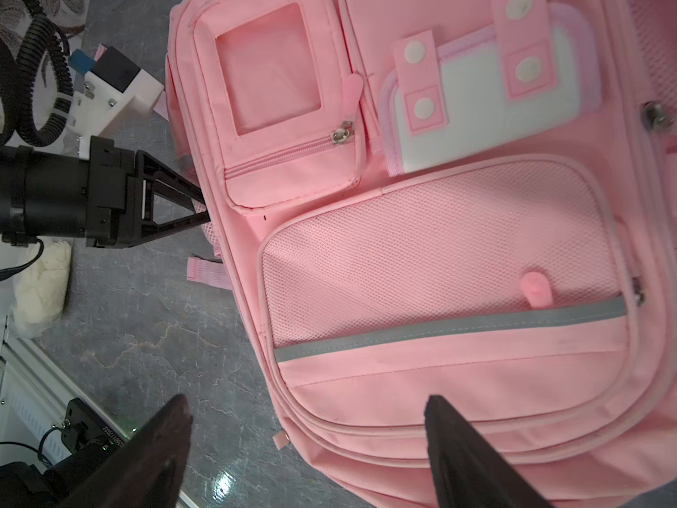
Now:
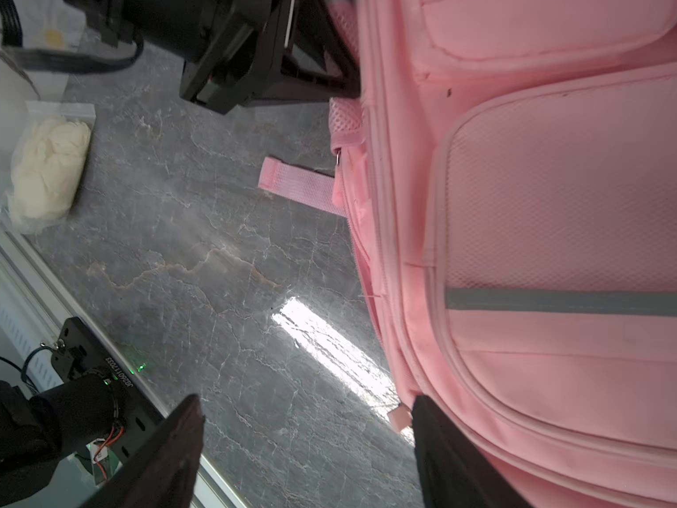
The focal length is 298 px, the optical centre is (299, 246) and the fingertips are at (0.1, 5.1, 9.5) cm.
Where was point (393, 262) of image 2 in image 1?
[252, 333]
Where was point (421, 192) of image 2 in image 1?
[256, 287]
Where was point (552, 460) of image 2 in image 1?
[362, 447]
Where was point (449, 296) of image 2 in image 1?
[276, 354]
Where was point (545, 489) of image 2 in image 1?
[364, 467]
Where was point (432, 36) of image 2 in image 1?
[232, 199]
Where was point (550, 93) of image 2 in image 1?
[309, 217]
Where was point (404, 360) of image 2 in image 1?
[275, 397]
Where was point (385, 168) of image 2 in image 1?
[233, 275]
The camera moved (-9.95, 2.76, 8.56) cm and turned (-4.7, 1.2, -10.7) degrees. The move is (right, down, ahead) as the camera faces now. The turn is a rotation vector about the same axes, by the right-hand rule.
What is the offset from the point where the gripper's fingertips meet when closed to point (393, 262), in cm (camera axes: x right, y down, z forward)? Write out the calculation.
Match in image 1: (252, 333)
Lens distortion: small
Without the rotation = (252, 333) rotated by (4.7, -1.2, 10.7) degrees = (234, 297)
Parallax in x = 234 − 393 = -159 px
Pixels from centre = 234 − 299 = -65 px
Depth = (focal length × move right − pixels from centre × move ahead) / parallax = (298 × (-9.95) − (-65) × 8.56) / (-159) = (-2965.1 − (-556.4)) / (-159) = -2408.7 / (-159) = 15.1 cm
Right of the camera = (x − centre x) × depth / focal length = (393 − 299) × 15.1 / 298 = 4.8 cm
Down from the camera = (y − centre y) × depth / focal length = (262 − 246) × 15.1 / 298 = 0.8 cm
From the fingertips = (right, down, depth) − fingertips = (4.8, 0.8, 15.1) − (0.1, 5.1, 9.5) = (4.7, -4.3, 5.6) cm
Would the fingertips close on that exact spot? no
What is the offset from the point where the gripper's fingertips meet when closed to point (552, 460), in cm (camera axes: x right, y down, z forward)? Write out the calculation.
Match in image 1: (362, 447)
Lens distortion: small
Without the rotation = (362, 447) rotated by (4.7, -1.2, 10.7) degrees = (318, 420)
Parallax in x = 318 − 552 = -234 px
Pixels from centre = 318 − 299 = 19 px
Depth = (focal length × move right − pixels from centre × move ahead) / parallax = (298 × (-9.95) − 19 × 8.56) / (-234) = (-2965.1 − 162.64) / (-234) = -3127.74 / (-234) = 13.4 cm
Right of the camera ≈ 11.4 cm
Down from the camera ≈ 9.0 cm
From the fingertips = (right, down, depth) − fingertips = (11.4, 9.0, 13.4) − (0.1, 5.1, 9.5) = (11.3, 3.9, 3.9) cm
Would the fingertips close on that exact spot? no
